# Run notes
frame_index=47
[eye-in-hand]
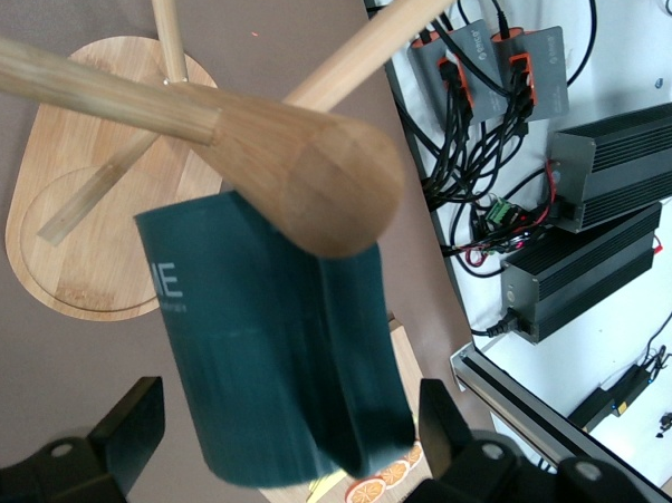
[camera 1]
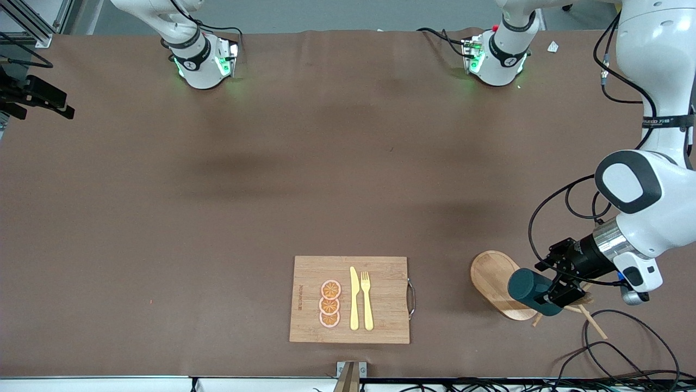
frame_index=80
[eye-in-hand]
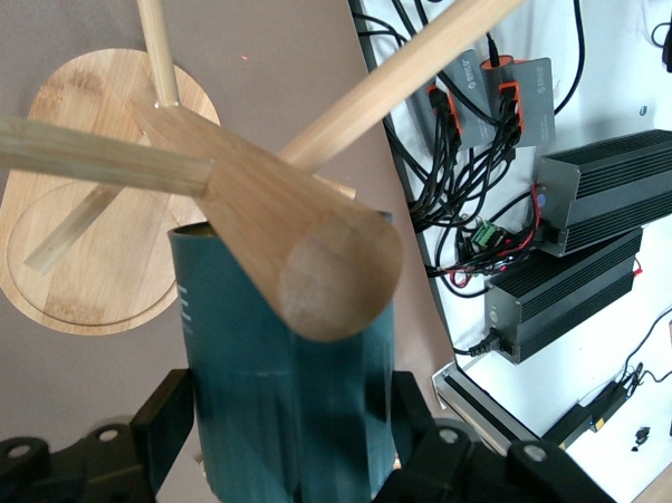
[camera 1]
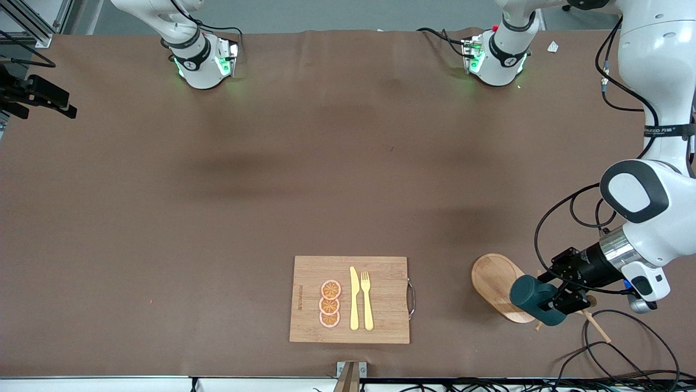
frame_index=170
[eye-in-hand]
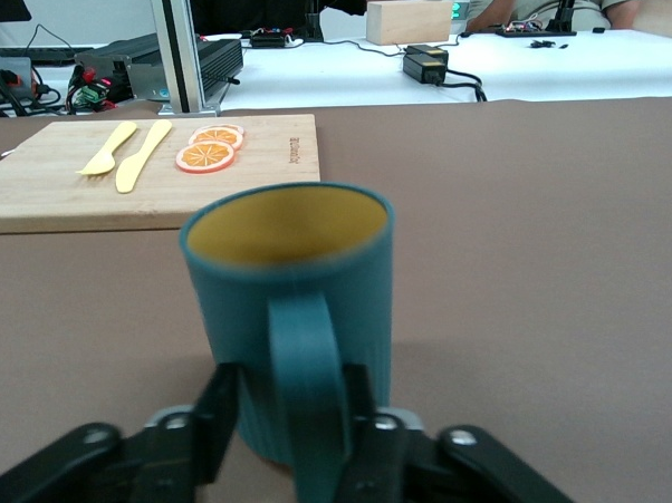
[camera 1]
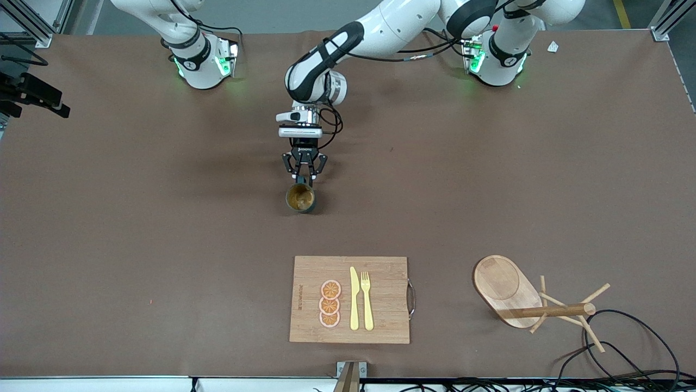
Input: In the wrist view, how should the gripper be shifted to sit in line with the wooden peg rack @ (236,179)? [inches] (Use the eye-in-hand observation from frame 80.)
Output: Left: 0.4 inches, up: 3.2 inches
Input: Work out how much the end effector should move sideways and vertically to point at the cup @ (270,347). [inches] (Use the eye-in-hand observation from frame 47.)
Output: Left: 0.1 inches, up: 1.4 inches
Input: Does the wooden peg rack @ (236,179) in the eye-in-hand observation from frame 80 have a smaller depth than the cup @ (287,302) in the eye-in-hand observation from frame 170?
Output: Yes
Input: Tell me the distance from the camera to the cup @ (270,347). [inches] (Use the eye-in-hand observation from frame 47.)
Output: 4.8 inches
